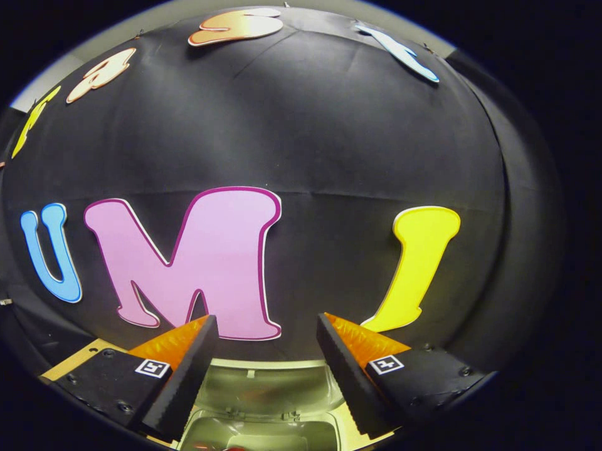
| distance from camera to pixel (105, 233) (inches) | 8.4 |
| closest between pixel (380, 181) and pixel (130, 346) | pixel (380, 181) |
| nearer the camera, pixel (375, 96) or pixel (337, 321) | pixel (337, 321) |
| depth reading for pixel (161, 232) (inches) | 9.2 |
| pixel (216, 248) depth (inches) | 9.8 |
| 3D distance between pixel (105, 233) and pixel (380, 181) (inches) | 17.4 |
